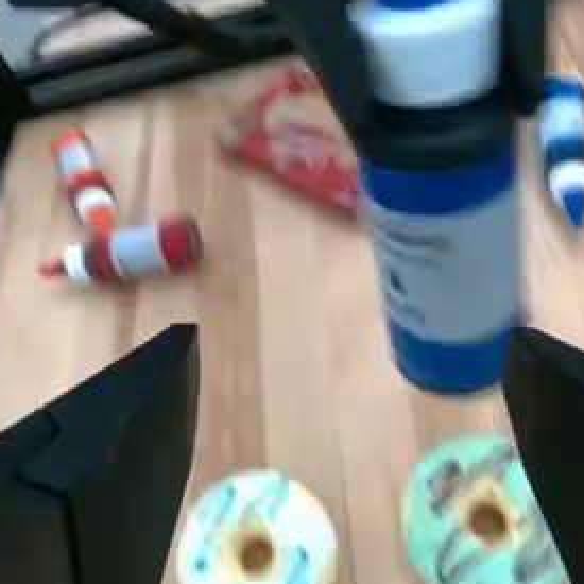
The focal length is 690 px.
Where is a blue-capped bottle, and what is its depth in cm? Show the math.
Location: (438, 141)
Edges: (369, 125), (513, 117)
Apparent size = √((513 − 369)² + (125 − 117)²) = 144 px
Real size ≈ 2.6 cm
Distance from the camera = focal length × real size / apparent size = 690 × 2.6 / 144 = 12.5 cm
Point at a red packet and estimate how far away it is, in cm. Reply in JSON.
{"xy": [281, 136], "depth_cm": 55.1}
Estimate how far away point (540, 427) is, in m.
0.092
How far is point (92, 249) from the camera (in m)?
0.500
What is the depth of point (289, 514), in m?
0.348
